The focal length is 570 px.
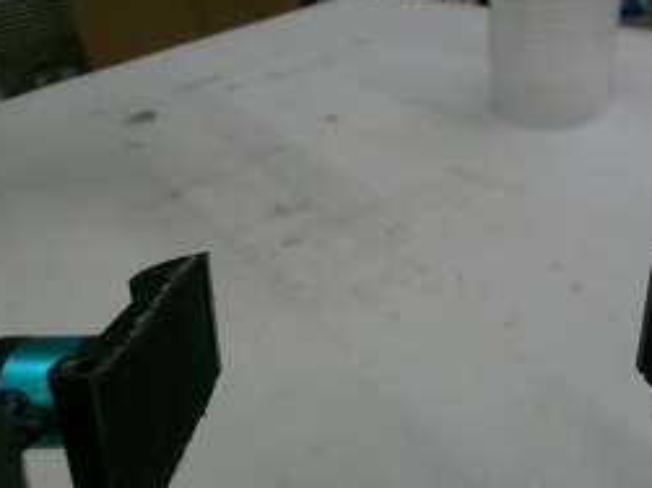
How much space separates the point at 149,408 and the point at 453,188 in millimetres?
229

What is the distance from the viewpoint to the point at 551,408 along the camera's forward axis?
0.544ft

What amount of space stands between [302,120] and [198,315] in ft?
1.008

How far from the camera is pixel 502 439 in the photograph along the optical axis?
16.1 centimetres

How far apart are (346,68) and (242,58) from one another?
0.402 ft

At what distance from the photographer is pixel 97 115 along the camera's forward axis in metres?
0.470

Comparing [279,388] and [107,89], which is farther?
[107,89]

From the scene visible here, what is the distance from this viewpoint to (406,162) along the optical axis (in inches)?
12.31

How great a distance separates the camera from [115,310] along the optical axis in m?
0.248

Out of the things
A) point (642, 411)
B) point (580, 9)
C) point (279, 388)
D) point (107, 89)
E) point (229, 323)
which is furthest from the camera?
point (107, 89)

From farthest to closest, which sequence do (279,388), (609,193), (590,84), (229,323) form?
(590,84), (609,193), (229,323), (279,388)

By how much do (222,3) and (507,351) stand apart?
187.4 cm

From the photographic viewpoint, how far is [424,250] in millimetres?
244

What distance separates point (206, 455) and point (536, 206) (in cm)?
17.6

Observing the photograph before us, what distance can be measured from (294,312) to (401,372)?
0.054 meters

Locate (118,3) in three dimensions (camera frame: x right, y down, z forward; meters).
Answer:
(-0.585, -0.681, 1.659)

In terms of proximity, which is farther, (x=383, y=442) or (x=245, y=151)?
(x=245, y=151)

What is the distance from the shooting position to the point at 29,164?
0.407m

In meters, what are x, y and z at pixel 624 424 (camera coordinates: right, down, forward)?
(0.087, 0.053, 0.157)

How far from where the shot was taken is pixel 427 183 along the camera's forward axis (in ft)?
0.954

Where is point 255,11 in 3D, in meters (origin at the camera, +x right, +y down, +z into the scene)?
(-0.230, -0.775, 1.922)

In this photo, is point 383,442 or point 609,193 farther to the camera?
point 609,193

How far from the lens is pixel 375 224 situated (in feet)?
0.878
